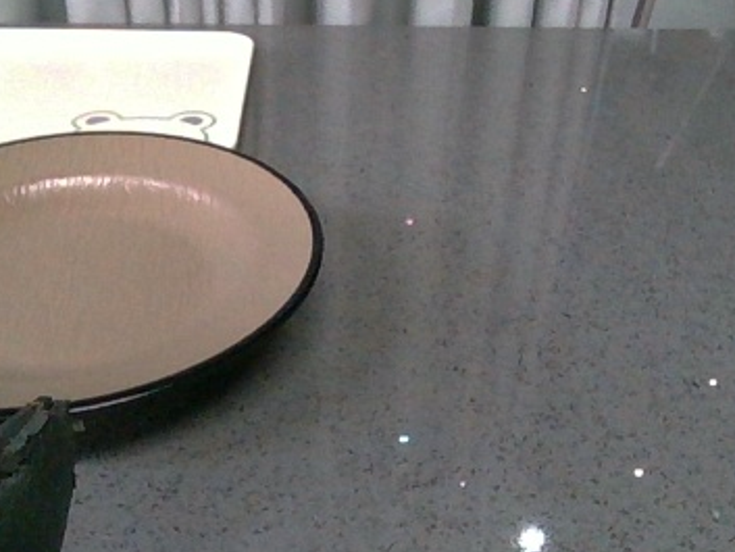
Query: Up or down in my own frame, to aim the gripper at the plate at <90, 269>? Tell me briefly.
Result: Shift down.
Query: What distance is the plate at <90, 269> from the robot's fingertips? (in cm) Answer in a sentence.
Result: The separation between the fingertips and the plate at <90, 269> measures 32.9 centimetres.
